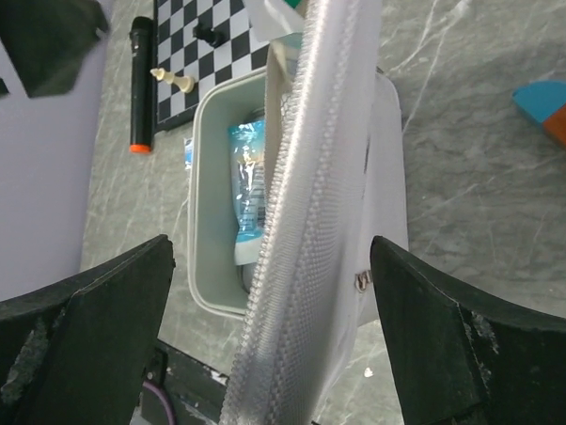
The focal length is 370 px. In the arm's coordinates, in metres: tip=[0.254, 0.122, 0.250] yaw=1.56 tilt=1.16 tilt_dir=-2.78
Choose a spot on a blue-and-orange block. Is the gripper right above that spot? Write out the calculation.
Blue-and-orange block: pixel (547, 101)
Where the gripper would land: (453, 249)
Error right in the image ≈ 0.082 m
Error up in the image ≈ 0.107 m
Image right, in the arm's axes = (cos(yaw), sin(yaw)) = (cos(1.56), sin(1.56)) = (0.011, 1.000)
Image up, in the arm's axes = (-sin(yaw), cos(yaw)) = (-1.000, 0.011)
Move = error right × image right + error up × image up = 0.082 × (0.011, 1.000) + 0.107 × (-1.000, 0.011) = (-0.106, 0.083) m
Goal = tip + move = (0.254, 0.122) + (-0.106, 0.083) = (0.148, 0.205) m
Length of the move = √((-0.106)² + 0.083²) = 0.135 m
Lined up (within 0.02 m)? 0.135 ≥ 0.02, so no
